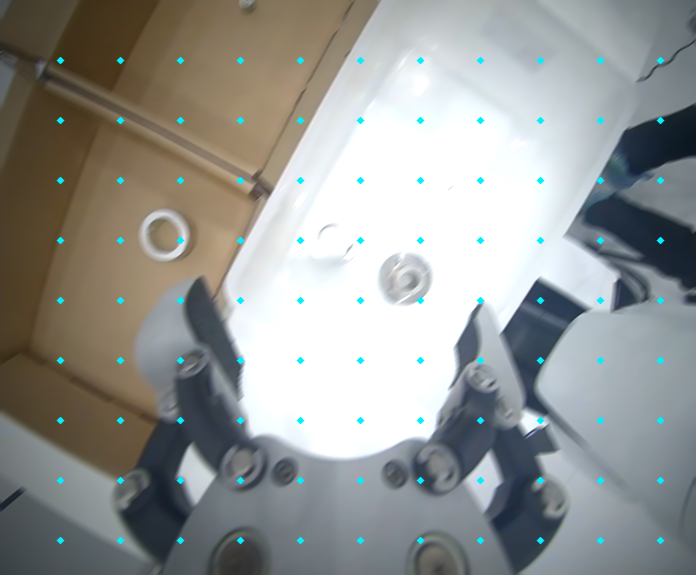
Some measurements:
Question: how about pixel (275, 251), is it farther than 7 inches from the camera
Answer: Yes.

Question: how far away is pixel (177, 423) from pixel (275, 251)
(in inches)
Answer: distance from pixel (275, 251) to pixel (177, 423) is roughly 8.4 inches

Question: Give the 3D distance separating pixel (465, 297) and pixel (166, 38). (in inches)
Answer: The vector from pixel (465, 297) to pixel (166, 38) has a length of 16.4 inches.

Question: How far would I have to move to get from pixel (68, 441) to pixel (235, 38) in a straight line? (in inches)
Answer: Pixel (68, 441) and pixel (235, 38) sit about 17.4 inches from each other.

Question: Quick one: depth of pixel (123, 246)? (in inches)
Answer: By my estimate, pixel (123, 246) is 10.7 inches from the camera.

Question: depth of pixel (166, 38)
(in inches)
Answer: The estimated depth of pixel (166, 38) from the camera is 9.5 inches.

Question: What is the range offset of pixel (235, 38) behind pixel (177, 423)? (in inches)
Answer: The extra depth of pixel (235, 38) over pixel (177, 423) is 6.6 inches.

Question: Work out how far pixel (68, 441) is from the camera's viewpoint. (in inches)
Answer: The distance from the camera to pixel (68, 441) is 9.5 inches.

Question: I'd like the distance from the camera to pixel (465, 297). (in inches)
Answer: The image puts pixel (465, 297) at a depth of 11.4 inches.

